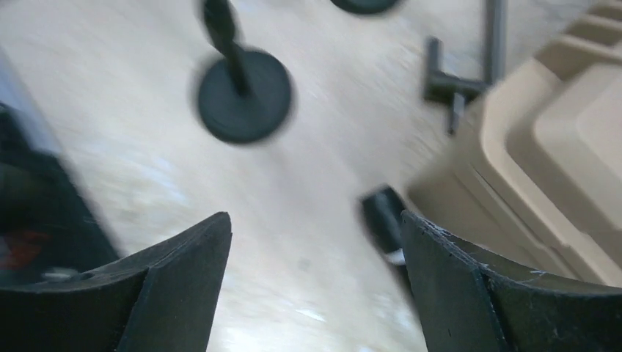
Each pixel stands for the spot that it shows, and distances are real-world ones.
Any idea how far the spot at (358,113) is from the spot at (95,197)? Reply in plain English.
As the crow flies, the spot at (358,113) to the spot at (95,197) is 289 mm.
Distance of the spot at (95,197) from the lens? Reply in plain English.
From the look of it, the spot at (95,197) is 320 mm from the camera.
What's the depth of the spot at (358,113) in this frame? Reply in plain English.
The spot at (358,113) lies at roughly 358 mm from the camera.
how far is the spot at (53,80) from the spot at (326,173) in real life
Reply in plain English.
In the real scene, the spot at (326,173) and the spot at (53,80) are separated by 309 mm, point to point.
What depth does the camera see the spot at (326,173) at? Reply in plain English.
In camera coordinates, the spot at (326,173) has a depth of 343 mm.
What's the as-the-crow-flies distance from the spot at (472,98) to the spot at (56,262)? Reply in plain English.
A string stretched from the spot at (472,98) to the spot at (56,262) would measure 459 mm.
Is the spot at (357,158) at less than 700 mm from the camera?
Yes
how much deeper in the frame is the spot at (472,98) than the spot at (56,262)
Reply in plain English.
Subtracting the depth of the spot at (56,262) from that of the spot at (472,98) gives 55 mm.
